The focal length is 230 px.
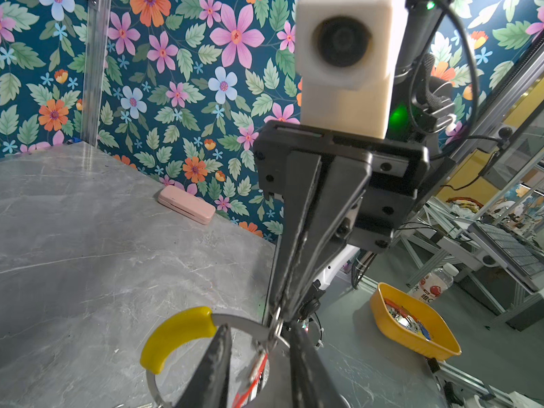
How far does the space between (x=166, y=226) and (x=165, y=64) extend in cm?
44.0

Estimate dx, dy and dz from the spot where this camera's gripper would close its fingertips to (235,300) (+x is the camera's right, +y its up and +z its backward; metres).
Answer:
(-0.083, -0.160, -0.436)

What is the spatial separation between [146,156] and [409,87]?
0.807 meters

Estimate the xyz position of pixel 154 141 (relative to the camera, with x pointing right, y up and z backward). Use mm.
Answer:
(-396, 195, -753)

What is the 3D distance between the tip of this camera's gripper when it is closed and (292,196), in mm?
66

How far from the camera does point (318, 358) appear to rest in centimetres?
7.9

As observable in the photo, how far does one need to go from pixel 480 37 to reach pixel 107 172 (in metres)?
1.000

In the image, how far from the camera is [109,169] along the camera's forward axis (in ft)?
2.196

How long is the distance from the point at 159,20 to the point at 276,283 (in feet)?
2.525

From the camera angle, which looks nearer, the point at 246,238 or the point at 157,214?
the point at 157,214

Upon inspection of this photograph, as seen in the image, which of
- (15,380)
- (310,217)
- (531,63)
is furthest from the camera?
(531,63)

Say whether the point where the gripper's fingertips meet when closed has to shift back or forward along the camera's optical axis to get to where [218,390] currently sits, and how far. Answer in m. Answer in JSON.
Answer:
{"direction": "back", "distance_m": 0.028}

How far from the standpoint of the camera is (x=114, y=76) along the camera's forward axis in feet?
2.240

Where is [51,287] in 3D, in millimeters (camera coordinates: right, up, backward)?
(-378, -133, -372)

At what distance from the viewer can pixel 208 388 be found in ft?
0.203

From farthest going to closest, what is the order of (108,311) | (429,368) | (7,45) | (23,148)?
(429,368)
(23,148)
(7,45)
(108,311)

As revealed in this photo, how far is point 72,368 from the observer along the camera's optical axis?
31.0cm

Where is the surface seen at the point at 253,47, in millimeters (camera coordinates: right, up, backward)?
(-51, 388, -606)

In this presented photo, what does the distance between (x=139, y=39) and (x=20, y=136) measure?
39.3 centimetres

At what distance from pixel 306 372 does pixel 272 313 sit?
1.55 inches

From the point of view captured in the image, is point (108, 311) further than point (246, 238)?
No

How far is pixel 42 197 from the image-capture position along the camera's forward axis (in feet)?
1.611

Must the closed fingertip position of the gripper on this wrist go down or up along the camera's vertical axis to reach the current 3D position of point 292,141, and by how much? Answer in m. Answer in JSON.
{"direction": "up", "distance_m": 0.088}

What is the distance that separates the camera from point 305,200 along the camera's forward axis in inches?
4.85

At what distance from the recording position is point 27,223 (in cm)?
43.3

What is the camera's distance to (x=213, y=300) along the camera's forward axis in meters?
0.501

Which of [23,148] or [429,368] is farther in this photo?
[429,368]
